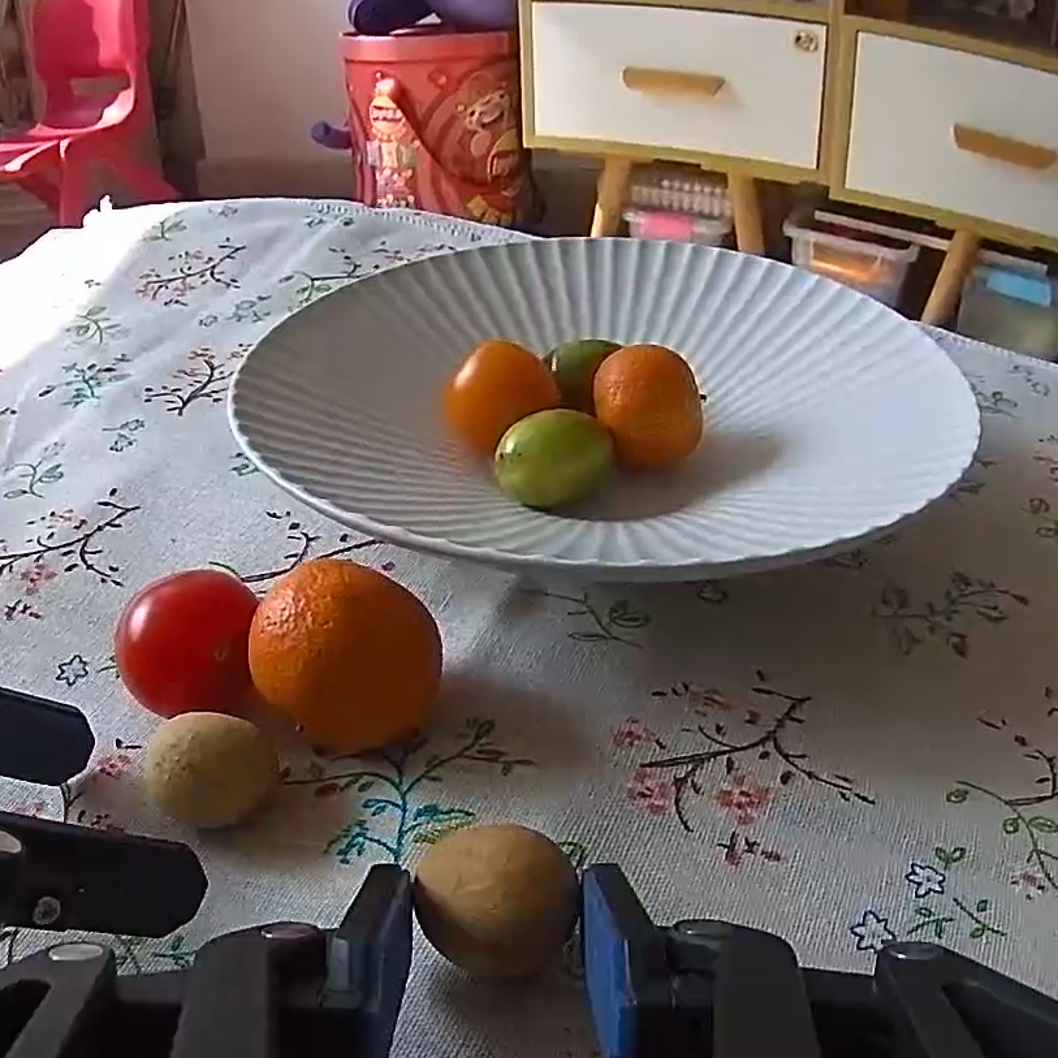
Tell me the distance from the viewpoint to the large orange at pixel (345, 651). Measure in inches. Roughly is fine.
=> 7
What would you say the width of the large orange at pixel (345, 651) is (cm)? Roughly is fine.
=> 4
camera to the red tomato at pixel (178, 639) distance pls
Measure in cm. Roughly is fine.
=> 20
